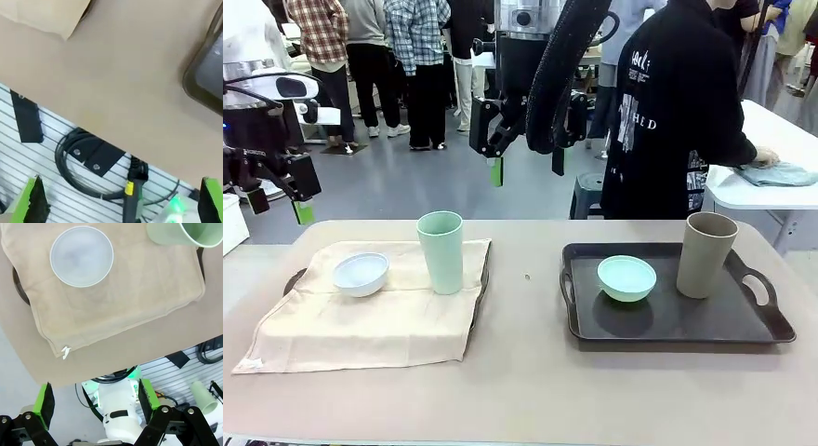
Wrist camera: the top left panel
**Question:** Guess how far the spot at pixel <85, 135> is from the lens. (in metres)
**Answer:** 0.672

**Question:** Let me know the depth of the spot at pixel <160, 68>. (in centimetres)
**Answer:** 45.4

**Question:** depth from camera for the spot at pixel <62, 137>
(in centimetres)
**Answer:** 69.5

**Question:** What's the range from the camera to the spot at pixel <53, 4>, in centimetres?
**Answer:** 41.3

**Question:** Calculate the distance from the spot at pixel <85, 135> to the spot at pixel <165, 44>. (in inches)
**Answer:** 12.7

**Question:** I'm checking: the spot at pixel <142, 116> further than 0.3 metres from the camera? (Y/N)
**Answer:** Y

